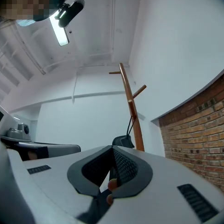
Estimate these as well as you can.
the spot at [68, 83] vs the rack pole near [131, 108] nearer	the rack pole near [131, 108]
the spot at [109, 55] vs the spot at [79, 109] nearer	the spot at [79, 109]
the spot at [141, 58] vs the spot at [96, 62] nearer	the spot at [141, 58]
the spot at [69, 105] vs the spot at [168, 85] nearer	the spot at [168, 85]
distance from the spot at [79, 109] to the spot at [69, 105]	0.27 m
